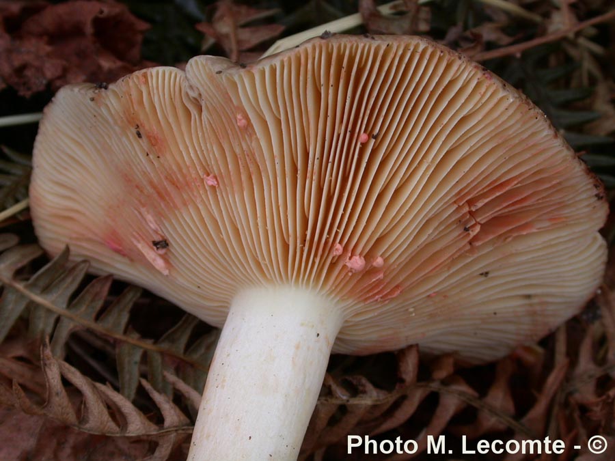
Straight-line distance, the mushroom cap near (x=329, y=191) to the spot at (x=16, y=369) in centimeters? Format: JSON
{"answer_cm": 5.0}

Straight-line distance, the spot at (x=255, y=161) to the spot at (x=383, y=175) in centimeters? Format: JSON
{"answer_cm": 1.6}

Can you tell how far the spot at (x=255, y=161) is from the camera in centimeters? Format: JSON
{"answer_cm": 10.7}

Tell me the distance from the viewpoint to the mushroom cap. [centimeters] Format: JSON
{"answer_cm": 10.7}

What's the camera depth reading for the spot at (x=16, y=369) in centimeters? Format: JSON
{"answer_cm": 11.8}

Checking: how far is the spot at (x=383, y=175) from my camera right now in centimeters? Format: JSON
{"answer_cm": 10.5}

